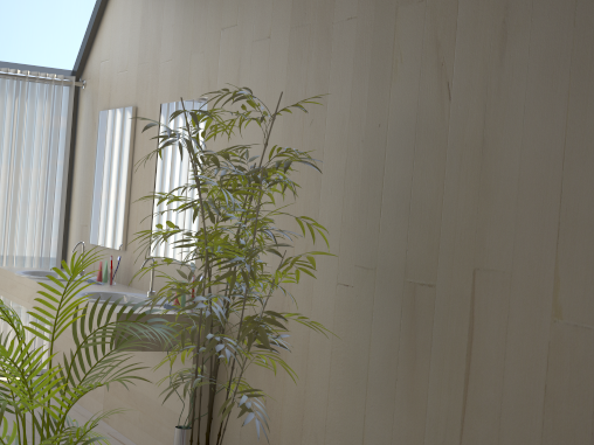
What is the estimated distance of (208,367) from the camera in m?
4.93

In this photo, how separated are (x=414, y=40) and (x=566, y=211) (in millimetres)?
998

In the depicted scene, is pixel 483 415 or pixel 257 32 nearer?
pixel 483 415

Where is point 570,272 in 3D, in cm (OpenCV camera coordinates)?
(77, 14, 299)

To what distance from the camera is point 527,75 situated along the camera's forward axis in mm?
3186

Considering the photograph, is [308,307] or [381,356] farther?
[308,307]

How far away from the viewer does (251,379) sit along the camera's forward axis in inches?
183

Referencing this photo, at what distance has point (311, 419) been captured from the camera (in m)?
4.17

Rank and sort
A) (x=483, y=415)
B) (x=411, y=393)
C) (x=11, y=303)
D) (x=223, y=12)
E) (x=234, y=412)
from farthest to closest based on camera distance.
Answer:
1. (x=11, y=303)
2. (x=223, y=12)
3. (x=234, y=412)
4. (x=411, y=393)
5. (x=483, y=415)

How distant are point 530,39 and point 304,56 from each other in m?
1.40

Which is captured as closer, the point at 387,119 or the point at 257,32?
the point at 387,119

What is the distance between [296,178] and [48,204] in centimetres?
316

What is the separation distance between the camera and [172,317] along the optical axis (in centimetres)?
483

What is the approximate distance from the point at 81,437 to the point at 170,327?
49 centimetres

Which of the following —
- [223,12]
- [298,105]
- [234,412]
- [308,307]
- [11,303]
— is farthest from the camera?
[11,303]

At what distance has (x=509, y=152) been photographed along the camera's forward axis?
324cm

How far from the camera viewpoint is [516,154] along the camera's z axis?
10.5ft

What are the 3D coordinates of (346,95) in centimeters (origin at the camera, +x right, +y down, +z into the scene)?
(19, -50, 409)

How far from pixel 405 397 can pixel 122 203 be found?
3.03 meters

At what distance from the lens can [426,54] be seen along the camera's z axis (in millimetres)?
3646

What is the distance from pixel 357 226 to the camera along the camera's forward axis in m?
3.96

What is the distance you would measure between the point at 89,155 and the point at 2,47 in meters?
10.5

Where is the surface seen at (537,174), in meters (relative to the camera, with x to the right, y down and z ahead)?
(0.71, -0.14, 3.13)
